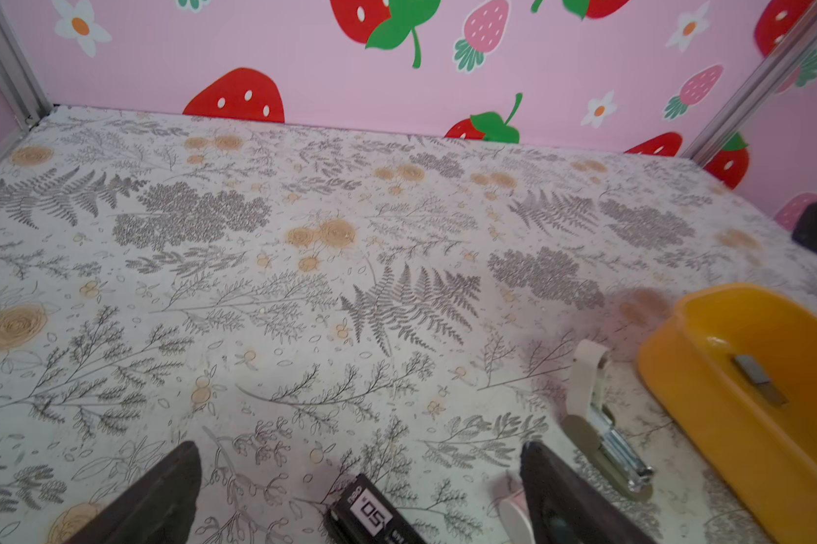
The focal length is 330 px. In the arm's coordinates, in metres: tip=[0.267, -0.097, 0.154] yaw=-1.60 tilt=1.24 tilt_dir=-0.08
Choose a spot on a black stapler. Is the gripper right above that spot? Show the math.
Black stapler: at (370, 512)
Going straight down, the gripper lands at: (327, 541)
Gap right in the image ≈ 0.021 m
Gap up in the image ≈ 0.008 m
Image right, in the arm's axes = (cos(yaw), sin(yaw)) = (cos(-1.60), sin(-1.60)) = (-0.029, -1.000)
Image up, in the arm's axes = (-sin(yaw), cos(yaw)) = (1.000, -0.029)
Move = gap right × image right + gap up × image up = 0.021 × (-0.029, -1.000) + 0.008 × (1.000, -0.029) = (0.007, -0.021) m
New position = tip + move = (0.267, -0.097) + (0.007, -0.021) = (0.274, -0.118) m
Length of the move = √(0.007² + (-0.021)²) = 0.022 m
Lined up (within 0.02 m)? 0.022 ≥ 0.02, so no
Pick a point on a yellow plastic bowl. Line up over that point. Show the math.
Yellow plastic bowl: at (731, 451)
Going straight down, the gripper lands at: (327, 541)
Gap right in the image ≈ 0.289 m
Gap up in the image ≈ 0.045 m
Image right, in the arm's axes = (cos(yaw), sin(yaw)) = (cos(-1.60), sin(-1.60)) = (-0.029, -1.000)
Image up, in the arm's axes = (-sin(yaw), cos(yaw)) = (1.000, -0.029)
Move = gap right × image right + gap up × image up = 0.289 × (-0.029, -1.000) + 0.045 × (1.000, -0.029) = (0.037, -0.290) m
New position = tip + move = (0.267, -0.097) + (0.037, -0.290) = (0.304, -0.387) m
Length of the move = √(0.037² + (-0.290)²) = 0.292 m
Lined up to begin with (within 0.02 m)? 0.292 ≥ 0.02, so no
